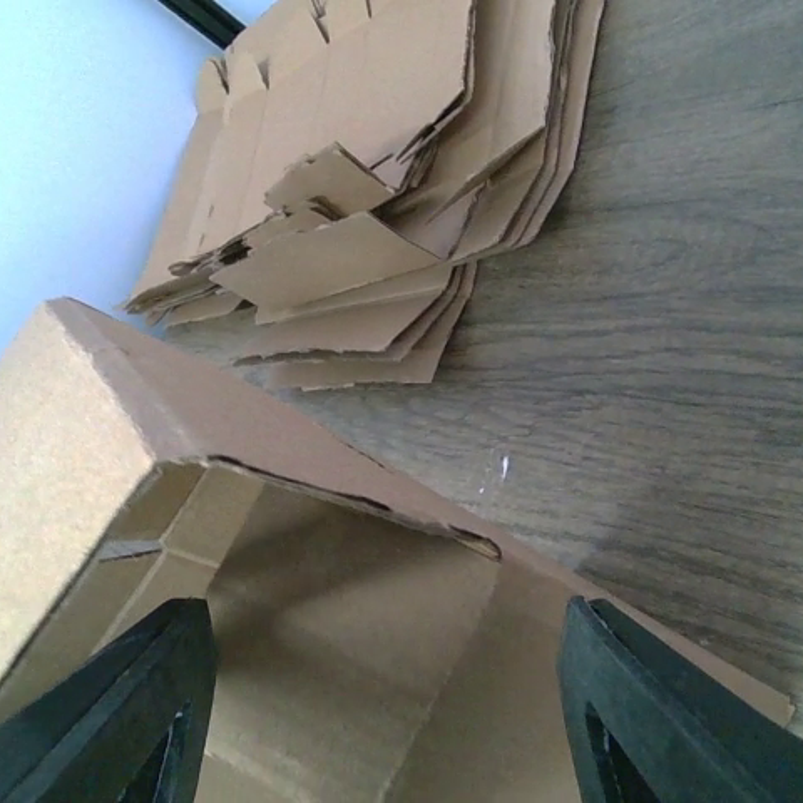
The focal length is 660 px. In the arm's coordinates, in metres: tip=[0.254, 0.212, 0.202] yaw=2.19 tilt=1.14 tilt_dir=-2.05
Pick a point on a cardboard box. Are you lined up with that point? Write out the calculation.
Cardboard box: pixel (315, 594)
Spot straight below the gripper: (398, 639)
Error right in the image ≈ -0.012 m
Error up in the image ≈ 0.007 m
Image right, in the arm's axes = (cos(yaw), sin(yaw)) = (cos(2.19), sin(2.19)) = (-0.580, 0.814)
Image up, in the arm's axes = (-sin(yaw), cos(yaw)) = (-0.814, -0.580)
Move = error right × image right + error up × image up = -0.012 × (-0.580, 0.814) + 0.007 × (-0.814, -0.580) = (0.001, -0.014) m
New position = tip + move = (0.254, 0.212) + (0.001, -0.014) = (0.255, 0.198) m
Distance to move = √(0.001² + (-0.014)²) = 0.014 m
Lined up (within 0.02 m)? 0.014 < 0.02, so yes
